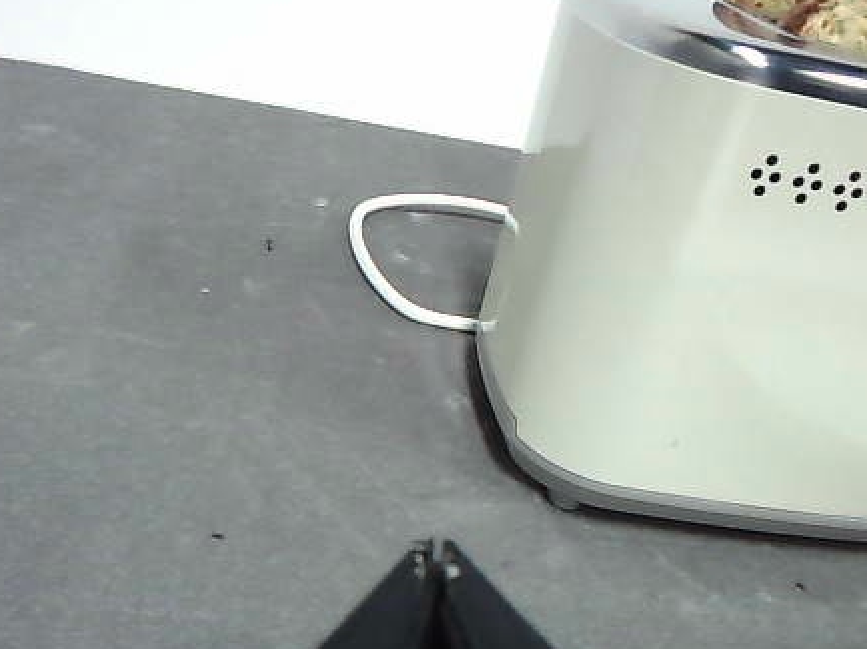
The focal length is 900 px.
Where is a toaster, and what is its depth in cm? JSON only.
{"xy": [772, 298], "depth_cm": 29.6}
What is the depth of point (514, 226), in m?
0.386
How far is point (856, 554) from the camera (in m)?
0.375
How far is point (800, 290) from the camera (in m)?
0.294
